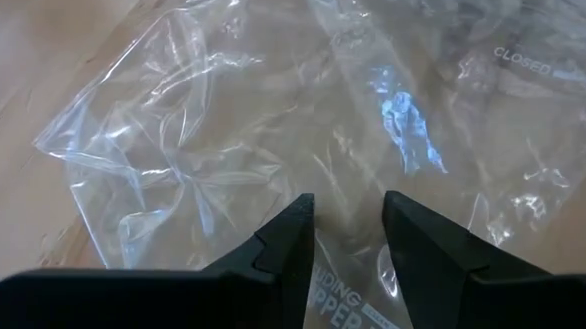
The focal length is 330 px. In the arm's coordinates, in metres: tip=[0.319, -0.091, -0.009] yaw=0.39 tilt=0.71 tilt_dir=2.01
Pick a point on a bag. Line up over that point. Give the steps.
Bag: pixel (428, 83)
Where the gripper would land: (345, 209)
Error right in the picture ≈ 0.033 m
Error up in the picture ≈ 0.047 m
Picture right, in the arm's axes = (cos(yaw), sin(yaw)) = (cos(0.39), sin(0.39)) = (0.925, 0.380)
Picture up, in the arm's axes = (-sin(yaw), cos(yaw)) = (-0.380, 0.925)
Move = error right × picture right + error up × picture up = 0.033 × (0.925, 0.380) + 0.047 × (-0.380, 0.925) = (0.013, 0.056) m
New position = tip + move = (0.319, -0.091) + (0.013, 0.056) = (0.332, -0.035) m
Distance to move = √(0.013² + 0.056²) = 0.057 m
Lined up before moving (within 0.02 m)? 0.057 ≥ 0.02, so no
